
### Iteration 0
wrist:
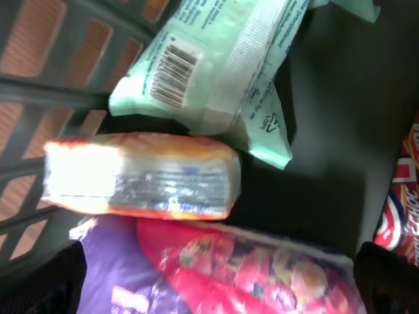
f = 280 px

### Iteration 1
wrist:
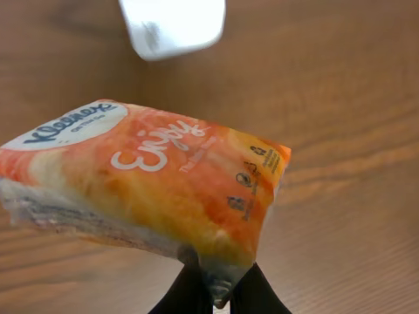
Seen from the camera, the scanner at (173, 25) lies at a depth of 247 mm.

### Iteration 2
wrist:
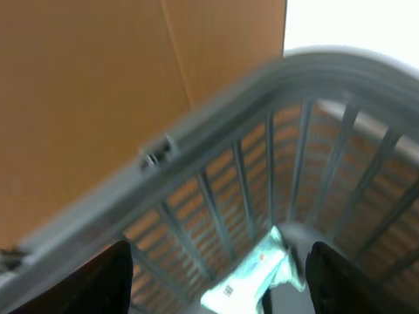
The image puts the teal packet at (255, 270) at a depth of 328 mm.
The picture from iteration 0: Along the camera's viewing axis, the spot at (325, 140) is 140 mm out.

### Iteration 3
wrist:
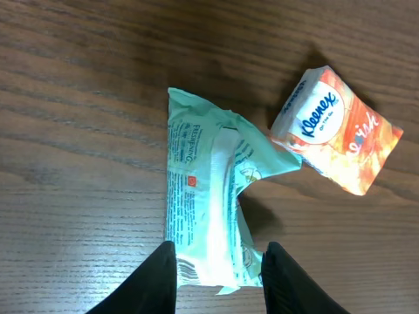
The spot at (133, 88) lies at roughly 166 mm from the camera.

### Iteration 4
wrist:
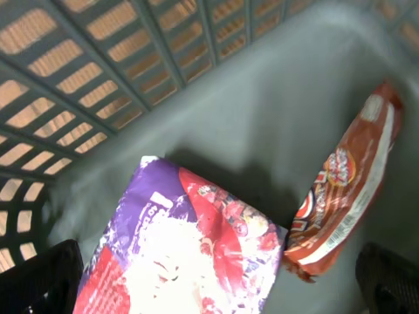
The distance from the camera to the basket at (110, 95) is 203 mm.
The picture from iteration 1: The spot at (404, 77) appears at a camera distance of 324 mm.
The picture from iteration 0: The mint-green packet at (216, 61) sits 104 mm from the camera.
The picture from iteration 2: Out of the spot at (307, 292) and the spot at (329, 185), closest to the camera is the spot at (329, 185).
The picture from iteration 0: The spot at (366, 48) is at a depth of 129 mm.
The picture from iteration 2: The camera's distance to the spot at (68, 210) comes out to 167 mm.
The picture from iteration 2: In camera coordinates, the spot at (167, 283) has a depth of 271 mm.
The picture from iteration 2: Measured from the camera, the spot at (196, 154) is 193 mm away.
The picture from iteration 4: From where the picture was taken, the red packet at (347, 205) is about 215 mm away.
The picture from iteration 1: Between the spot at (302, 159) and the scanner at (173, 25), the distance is 179 mm.
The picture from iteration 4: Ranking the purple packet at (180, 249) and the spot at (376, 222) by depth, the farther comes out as the spot at (376, 222).
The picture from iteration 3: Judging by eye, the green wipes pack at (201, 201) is 140 mm from the camera.
